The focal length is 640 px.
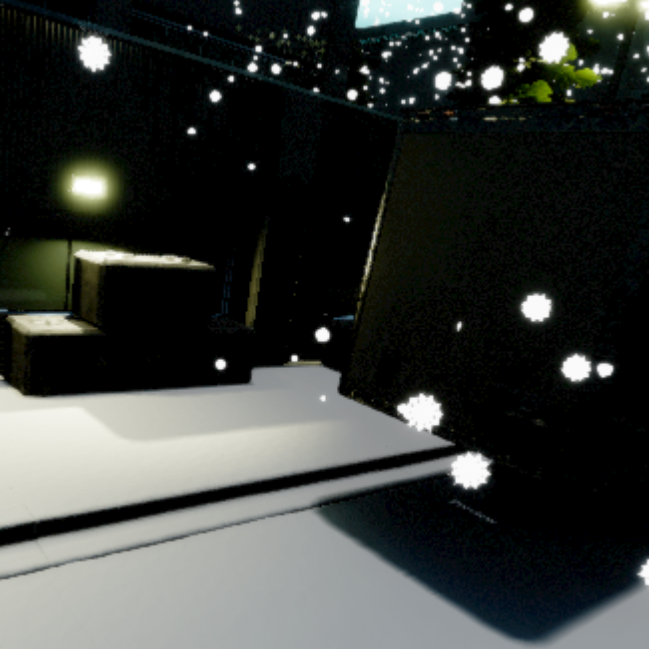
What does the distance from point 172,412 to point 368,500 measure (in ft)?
10.1

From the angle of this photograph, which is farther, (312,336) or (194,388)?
(312,336)

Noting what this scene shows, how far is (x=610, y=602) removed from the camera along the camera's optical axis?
6310mm

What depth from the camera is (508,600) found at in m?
5.96

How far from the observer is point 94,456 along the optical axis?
684cm

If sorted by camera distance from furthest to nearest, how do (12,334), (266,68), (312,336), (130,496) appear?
(266,68), (312,336), (12,334), (130,496)

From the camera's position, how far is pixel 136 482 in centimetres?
638

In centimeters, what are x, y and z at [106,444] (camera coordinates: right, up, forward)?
(-262, -146, 726)

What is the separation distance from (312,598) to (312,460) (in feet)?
8.49

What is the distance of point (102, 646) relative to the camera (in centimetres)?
419

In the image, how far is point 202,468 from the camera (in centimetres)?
706

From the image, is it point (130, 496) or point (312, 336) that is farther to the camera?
point (312, 336)

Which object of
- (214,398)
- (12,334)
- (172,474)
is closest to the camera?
(172,474)

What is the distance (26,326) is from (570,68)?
58.8ft

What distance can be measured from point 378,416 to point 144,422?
12.8 ft

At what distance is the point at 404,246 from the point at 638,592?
424cm

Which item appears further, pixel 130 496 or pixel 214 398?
pixel 214 398

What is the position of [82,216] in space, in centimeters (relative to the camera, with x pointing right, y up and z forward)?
(-372, 158, 964)

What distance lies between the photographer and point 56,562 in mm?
5042

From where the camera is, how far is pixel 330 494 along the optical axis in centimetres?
745

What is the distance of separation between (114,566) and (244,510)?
169cm

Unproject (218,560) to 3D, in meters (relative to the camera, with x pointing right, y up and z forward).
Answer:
(-1.00, -2.23, 5.66)

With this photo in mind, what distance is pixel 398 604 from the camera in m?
5.53
